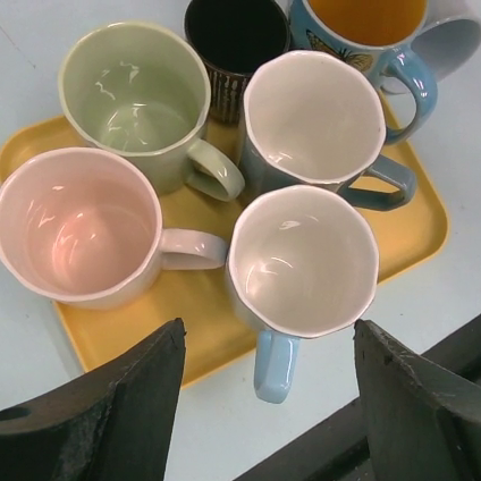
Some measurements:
Looking at the blue mug at x=369, y=34 and the handle at x=276, y=356, the one lying closer to the gripper's fingertips is the handle.
Vertical direction in the photo, the green mug at x=135, y=91 to the handle at x=276, y=356: down.
Left/right direction to push the handle at x=276, y=356 to the green mug at x=135, y=91: left.
Taking the blue mug at x=369, y=34 as reference, the black mug at x=236, y=34 appears on the left side in the photo.
